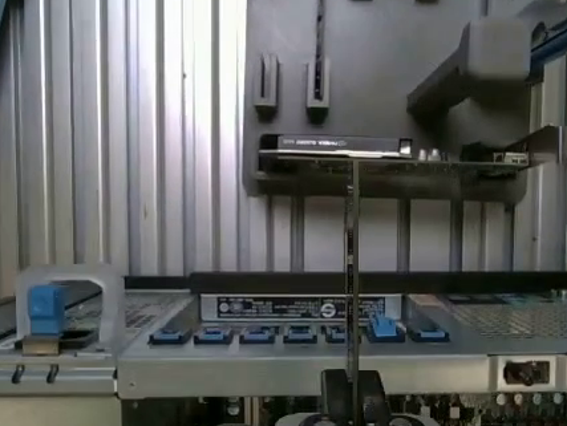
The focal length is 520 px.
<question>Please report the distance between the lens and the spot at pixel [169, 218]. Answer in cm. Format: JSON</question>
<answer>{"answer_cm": 38.9}</answer>
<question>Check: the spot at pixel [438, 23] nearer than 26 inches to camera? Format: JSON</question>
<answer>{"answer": true}</answer>
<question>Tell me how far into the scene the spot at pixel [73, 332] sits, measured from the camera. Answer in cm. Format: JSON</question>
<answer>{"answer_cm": 24.6}</answer>
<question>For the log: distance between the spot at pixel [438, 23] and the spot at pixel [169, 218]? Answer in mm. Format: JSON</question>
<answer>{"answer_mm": 241}</answer>
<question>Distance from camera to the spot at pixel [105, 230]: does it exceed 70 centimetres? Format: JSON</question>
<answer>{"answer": false}</answer>
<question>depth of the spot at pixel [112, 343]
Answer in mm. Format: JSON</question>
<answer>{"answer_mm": 238}</answer>
